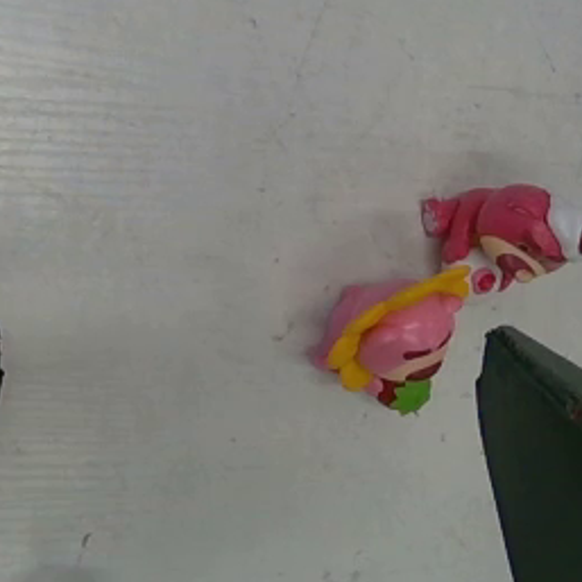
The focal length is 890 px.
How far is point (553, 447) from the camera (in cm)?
11.0
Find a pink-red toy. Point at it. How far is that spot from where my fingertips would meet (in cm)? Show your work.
Where the fingertips would meet: pixel (234, 341), depth ≈ 14.9 cm
Pink-red toy: pixel (524, 227), depth ≈ 30.6 cm
Forward = object depth - fingertip depth = 30.6 - 14.9 = 15.7 cm
Right of the fingertips ≈ 9.4 cm
Down from the fingertips ≈ -2.1 cm
Total distance = sqrt(forward^2 + right^2 + down^2) = sqrt(15.7^2 + 9.4^2 + (-2.1)^2) = 18.4 cm
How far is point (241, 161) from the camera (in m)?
0.323
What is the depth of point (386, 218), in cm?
34.4
